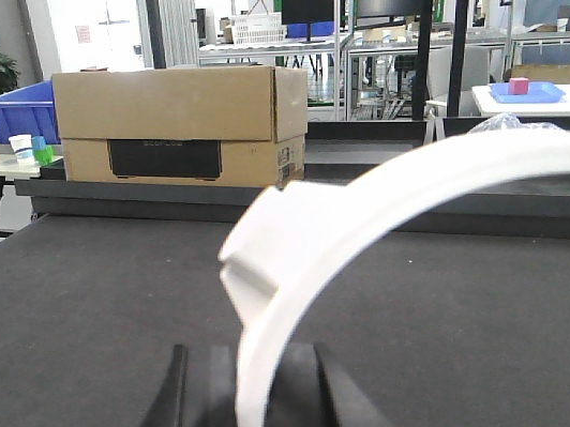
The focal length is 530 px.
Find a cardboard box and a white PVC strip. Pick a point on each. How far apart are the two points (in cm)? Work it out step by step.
Cardboard box: at (193, 125), depth ≈ 99.4 cm
White PVC strip: at (300, 232), depth ≈ 9.0 cm
Difference across the image ≈ 24.0 cm
Depth difference = 99.4 - 9.0 = 90.4 cm
Straight-line distance = √(difference across the image² + depth difference²) = √(24.0² + 90.4²) = 93.5 cm
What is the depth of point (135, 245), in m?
0.980
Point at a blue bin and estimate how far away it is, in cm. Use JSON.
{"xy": [21, 111], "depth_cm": 173.2}
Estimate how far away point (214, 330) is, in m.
0.712
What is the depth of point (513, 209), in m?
0.853
